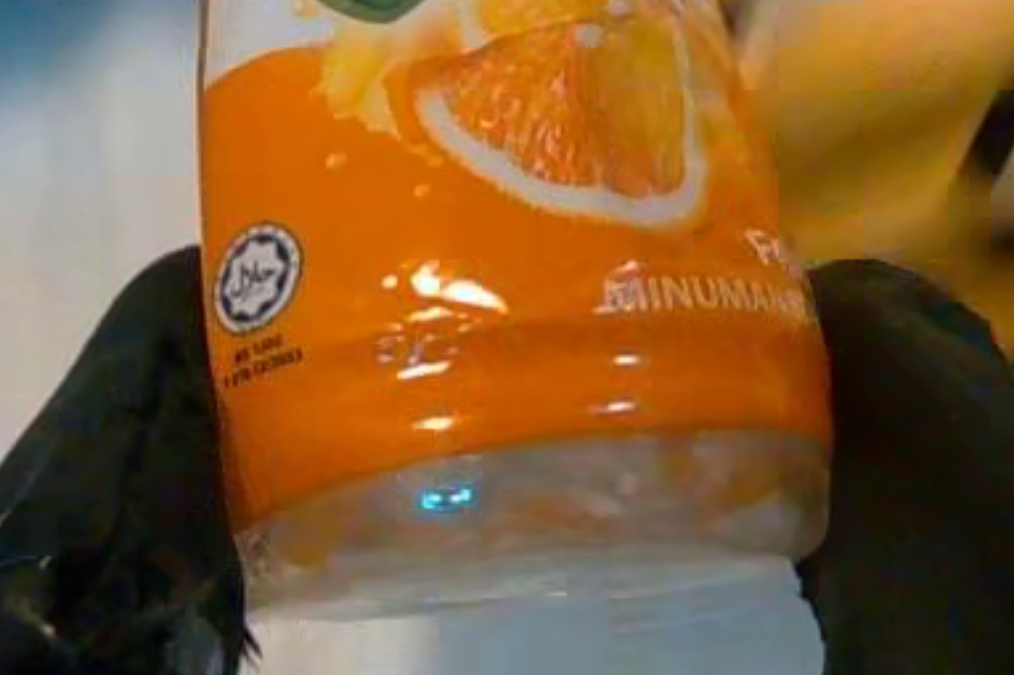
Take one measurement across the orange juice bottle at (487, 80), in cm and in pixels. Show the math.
Actual span ~ 4.4 cm
Edges: (202, 103), (732, 62)
Apparent span = sqrt((732 - 202)**2 + (103 - 62)**2) = 532 px
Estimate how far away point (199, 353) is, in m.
0.079
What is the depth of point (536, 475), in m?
0.068
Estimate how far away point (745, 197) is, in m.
0.080
